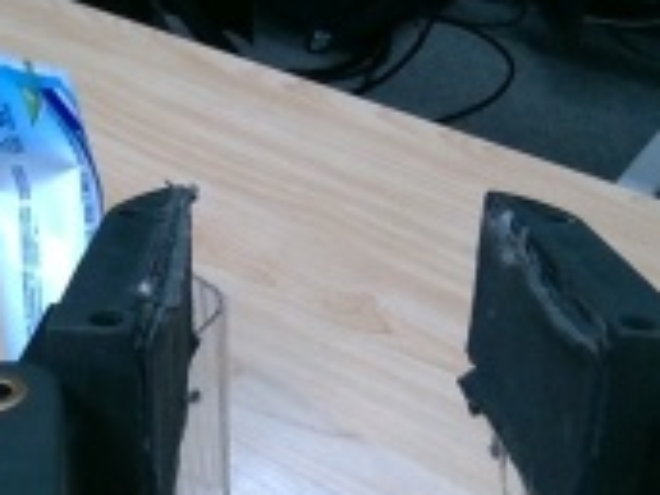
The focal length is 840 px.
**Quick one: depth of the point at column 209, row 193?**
It's roughly 19.5 inches from the lens.

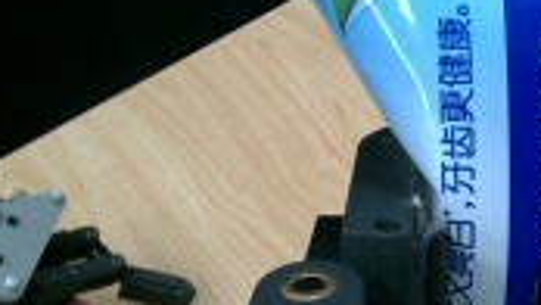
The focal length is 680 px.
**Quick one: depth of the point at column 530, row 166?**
It's roughly 3.0 inches from the lens.

